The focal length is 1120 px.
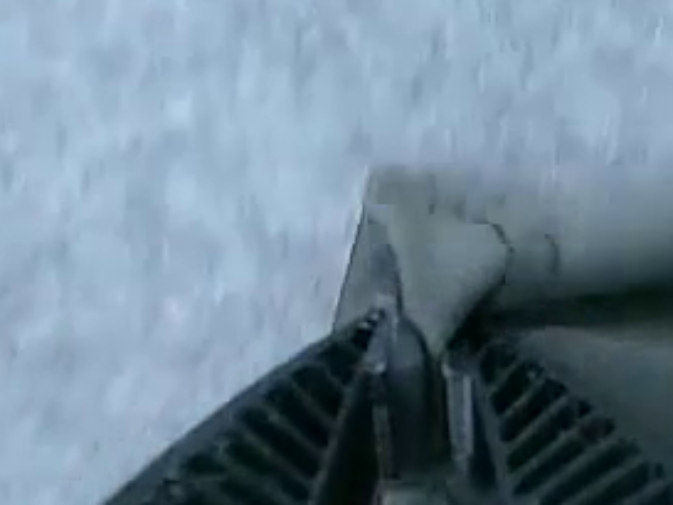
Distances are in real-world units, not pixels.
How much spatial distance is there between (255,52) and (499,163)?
2.12 inches

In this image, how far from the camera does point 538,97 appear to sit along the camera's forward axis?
218 mm

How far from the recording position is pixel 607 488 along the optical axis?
94 millimetres

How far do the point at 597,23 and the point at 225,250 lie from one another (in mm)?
86

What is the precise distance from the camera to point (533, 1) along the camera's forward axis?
0.719 feet

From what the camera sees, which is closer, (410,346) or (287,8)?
(410,346)

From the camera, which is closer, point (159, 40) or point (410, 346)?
point (410, 346)

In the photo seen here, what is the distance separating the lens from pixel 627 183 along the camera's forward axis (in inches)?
8.45

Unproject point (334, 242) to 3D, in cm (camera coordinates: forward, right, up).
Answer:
(22.1, 0.0, 0.2)

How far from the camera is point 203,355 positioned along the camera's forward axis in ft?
0.730

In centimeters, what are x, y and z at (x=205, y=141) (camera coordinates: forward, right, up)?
(22.5, -2.6, 2.2)

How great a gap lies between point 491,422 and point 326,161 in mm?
121

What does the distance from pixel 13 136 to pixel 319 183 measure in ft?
0.200

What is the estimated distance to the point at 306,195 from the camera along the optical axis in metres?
0.222

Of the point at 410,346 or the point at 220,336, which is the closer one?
the point at 410,346

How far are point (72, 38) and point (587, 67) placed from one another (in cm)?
10.3

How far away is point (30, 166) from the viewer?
229mm

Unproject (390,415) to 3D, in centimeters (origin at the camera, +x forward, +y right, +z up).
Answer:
(12.1, 0.6, -1.7)

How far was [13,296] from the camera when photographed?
0.747 ft

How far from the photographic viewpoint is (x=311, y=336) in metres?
0.220

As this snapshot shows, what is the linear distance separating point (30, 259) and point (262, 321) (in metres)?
0.047
